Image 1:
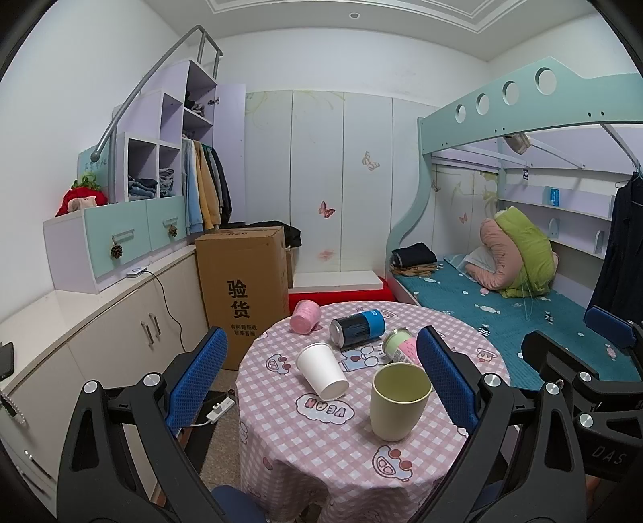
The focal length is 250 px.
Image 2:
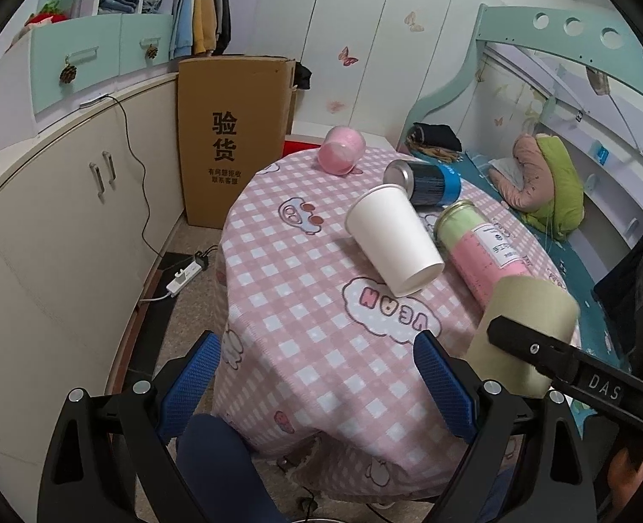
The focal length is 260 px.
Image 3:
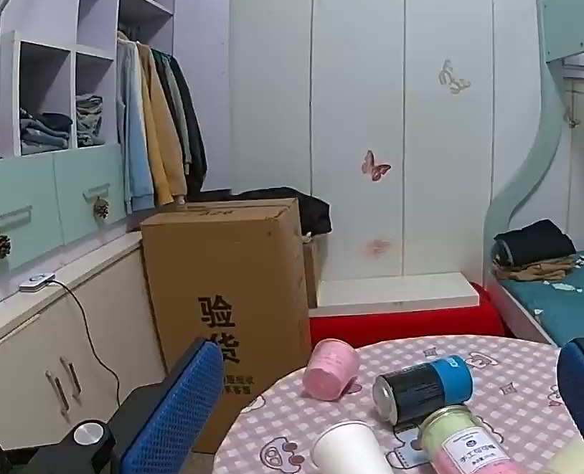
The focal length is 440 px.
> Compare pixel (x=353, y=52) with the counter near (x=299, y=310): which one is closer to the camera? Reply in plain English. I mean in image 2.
It's the counter near (x=299, y=310).
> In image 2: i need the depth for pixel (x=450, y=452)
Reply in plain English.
Somewhere near 13.8 centimetres.
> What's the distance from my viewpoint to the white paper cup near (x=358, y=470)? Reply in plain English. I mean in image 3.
I'd say 36.3 centimetres.
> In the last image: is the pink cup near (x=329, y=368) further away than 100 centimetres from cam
no
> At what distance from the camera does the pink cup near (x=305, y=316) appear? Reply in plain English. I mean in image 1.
Maybe 56.7 centimetres.
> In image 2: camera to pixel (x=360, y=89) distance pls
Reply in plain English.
139.5 centimetres from the camera.
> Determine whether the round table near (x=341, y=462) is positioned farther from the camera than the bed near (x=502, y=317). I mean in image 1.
no
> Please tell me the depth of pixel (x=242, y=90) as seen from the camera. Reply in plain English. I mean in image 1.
I'd say 150.8 centimetres.
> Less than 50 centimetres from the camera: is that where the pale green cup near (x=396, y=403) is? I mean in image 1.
yes
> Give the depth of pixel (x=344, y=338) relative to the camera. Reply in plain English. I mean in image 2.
It's roughly 19.7 centimetres from the lens.
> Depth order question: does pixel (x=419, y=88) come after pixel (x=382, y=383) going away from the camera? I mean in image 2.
yes
